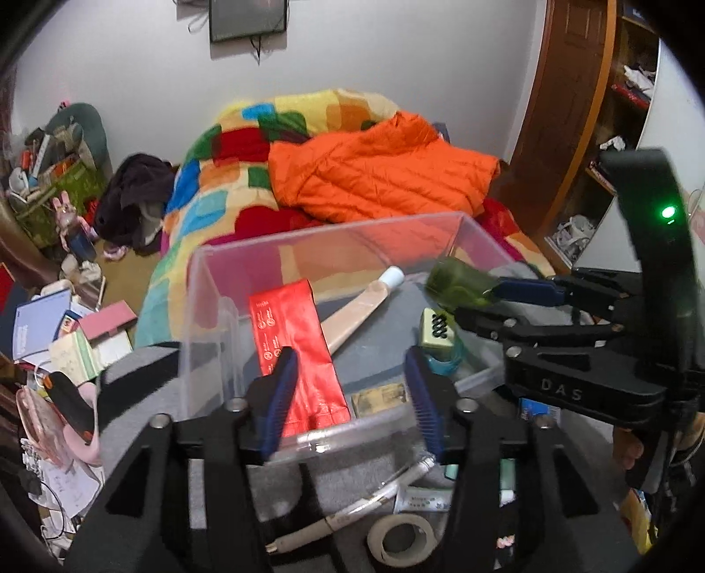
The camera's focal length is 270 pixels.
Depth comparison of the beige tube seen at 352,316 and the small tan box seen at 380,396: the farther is the beige tube.
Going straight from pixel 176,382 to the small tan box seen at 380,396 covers 6.7 inches.
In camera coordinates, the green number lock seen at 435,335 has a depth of 7.7 inches.
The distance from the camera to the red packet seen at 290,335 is 8.1 inches.
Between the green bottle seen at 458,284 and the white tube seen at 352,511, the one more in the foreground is the white tube.
